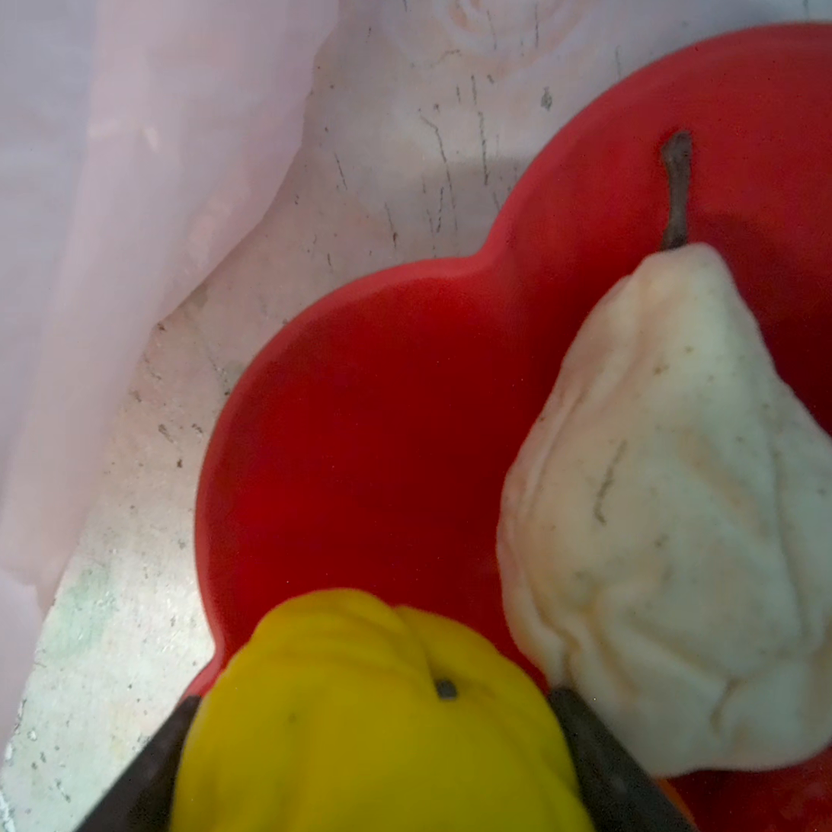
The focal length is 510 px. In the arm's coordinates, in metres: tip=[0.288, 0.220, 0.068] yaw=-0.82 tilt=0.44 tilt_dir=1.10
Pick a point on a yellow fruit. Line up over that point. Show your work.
Yellow fruit: pixel (363, 770)
Spot straight below the gripper: (394, 589)
Offset right in the image ≈ 0.005 m (as if seen from straight overhead; perspective puts the point's pixel left of the landing spot)
Offset up in the image ≈ 0.011 m (as if seen from straight overhead; perspective puts the point's pixel below the landing spot)
Image right, in the arm's axes = (cos(yaw), sin(yaw)) = (cos(-0.82), sin(-0.82)) = (0.682, -0.731)
Image up, in the arm's axes = (-sin(yaw), cos(yaw)) = (0.731, 0.682)
Move = offset right * image right + offset up * image up = 0.005 * (0.682, -0.731) + 0.011 * (0.731, 0.682) = (0.011, 0.004) m
New position = tip + move = (0.288, 0.220) + (0.011, 0.004) = (0.299, 0.224) m
Distance to move = sqrt(0.011^2 + 0.004^2) = 0.012 m
Already lined up (within 0.02 m)? 0.012 < 0.02, so yes
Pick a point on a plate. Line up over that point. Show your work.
Plate: pixel (339, 437)
Spot straight below the gripper: (394, 589)
Offset right in the image ≈ -0.009 m
Offset up in the image ≈ 0.045 m
Image right, in the arm's axes = (cos(yaw), sin(yaw)) = (cos(-0.82), sin(-0.82)) = (0.682, -0.731)
Image up, in the arm's axes = (-sin(yaw), cos(yaw)) = (0.731, 0.682)
Move = offset right * image right + offset up * image up = -0.009 * (0.682, -0.731) + 0.045 * (0.731, 0.682) = (0.027, 0.037) m
New position = tip + move = (0.288, 0.220) + (0.027, 0.037) = (0.315, 0.257) m
Distance to move = sqrt(0.027^2 + 0.037^2) = 0.046 m
Already lined up (within 0.02 m)? 0.046 >= 0.02, so no
